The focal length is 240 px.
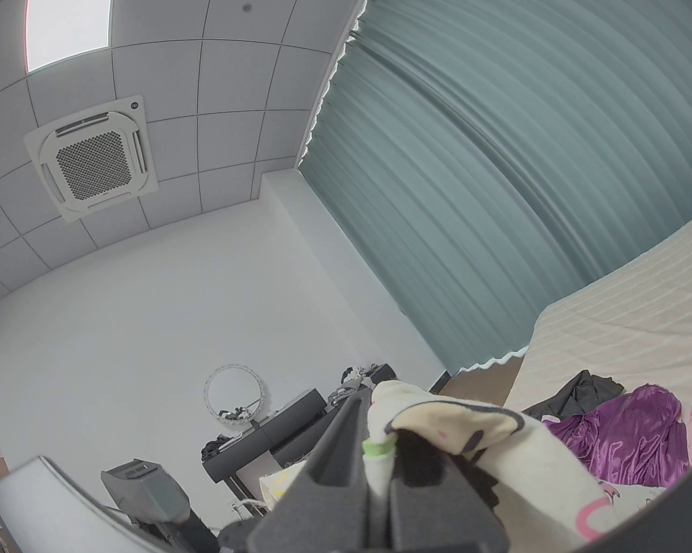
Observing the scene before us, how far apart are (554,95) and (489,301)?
1416 mm

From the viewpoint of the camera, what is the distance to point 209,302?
2.112m

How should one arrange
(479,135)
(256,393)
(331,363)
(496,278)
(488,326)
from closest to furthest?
(479,135) < (496,278) < (488,326) < (256,393) < (331,363)

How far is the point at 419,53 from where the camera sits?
1207mm

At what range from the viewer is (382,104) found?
1.619 m

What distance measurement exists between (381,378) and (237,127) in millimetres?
2518

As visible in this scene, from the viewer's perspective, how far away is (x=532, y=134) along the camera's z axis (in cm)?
96.9

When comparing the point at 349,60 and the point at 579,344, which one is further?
the point at 349,60

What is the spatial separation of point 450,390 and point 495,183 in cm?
175.9

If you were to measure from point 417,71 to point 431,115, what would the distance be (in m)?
0.336

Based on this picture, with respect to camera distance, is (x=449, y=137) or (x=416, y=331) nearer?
(x=449, y=137)

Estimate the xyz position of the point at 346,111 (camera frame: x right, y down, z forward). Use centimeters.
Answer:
(-1.7, -148.0, 190.9)

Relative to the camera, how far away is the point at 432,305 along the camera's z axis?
81.43 inches

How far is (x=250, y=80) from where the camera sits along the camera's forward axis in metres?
1.541

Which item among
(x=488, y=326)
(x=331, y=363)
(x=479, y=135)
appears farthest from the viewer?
(x=331, y=363)

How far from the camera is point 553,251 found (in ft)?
3.727

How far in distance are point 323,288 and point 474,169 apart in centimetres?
167.9

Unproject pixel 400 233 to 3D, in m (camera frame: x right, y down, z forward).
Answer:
(0.468, -0.372, 2.035)

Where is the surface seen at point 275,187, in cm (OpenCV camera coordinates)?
(-79.1, -97.4, 253.8)

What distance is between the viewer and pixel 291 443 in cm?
148.7

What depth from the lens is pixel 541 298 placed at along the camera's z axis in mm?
1286

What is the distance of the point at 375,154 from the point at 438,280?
1.182 m

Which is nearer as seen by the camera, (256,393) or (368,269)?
(256,393)
